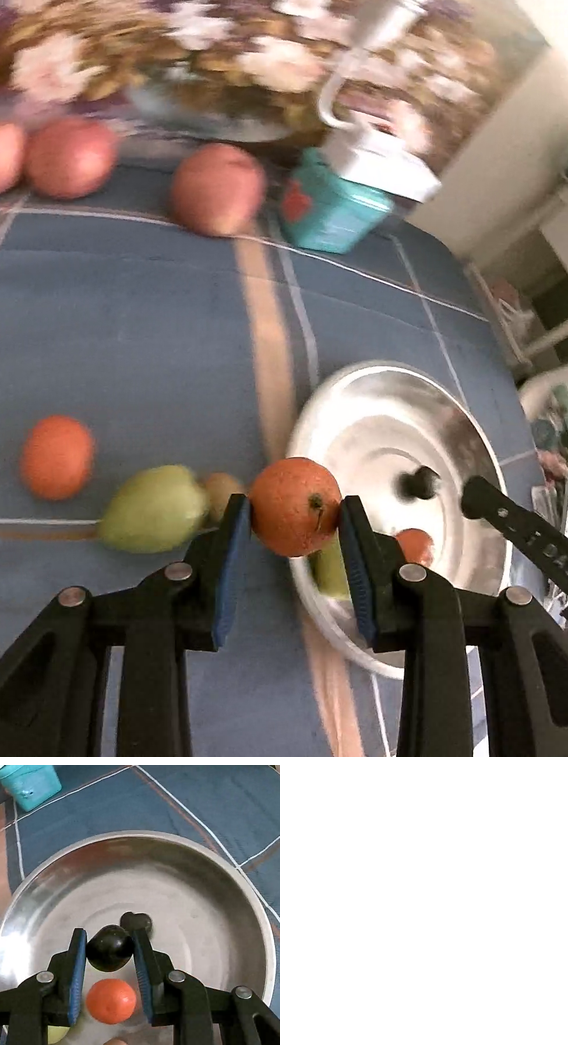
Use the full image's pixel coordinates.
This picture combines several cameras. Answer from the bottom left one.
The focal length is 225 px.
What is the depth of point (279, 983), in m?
0.13
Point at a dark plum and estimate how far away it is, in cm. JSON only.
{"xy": [109, 947], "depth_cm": 11.1}
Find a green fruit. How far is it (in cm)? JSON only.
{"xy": [58, 1034], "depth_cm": 14.2}
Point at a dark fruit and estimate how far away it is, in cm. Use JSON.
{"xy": [137, 921], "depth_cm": 17.5}
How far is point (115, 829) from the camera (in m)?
0.25
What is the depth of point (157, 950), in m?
0.18
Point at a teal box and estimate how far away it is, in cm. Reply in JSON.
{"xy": [29, 780], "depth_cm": 28.1}
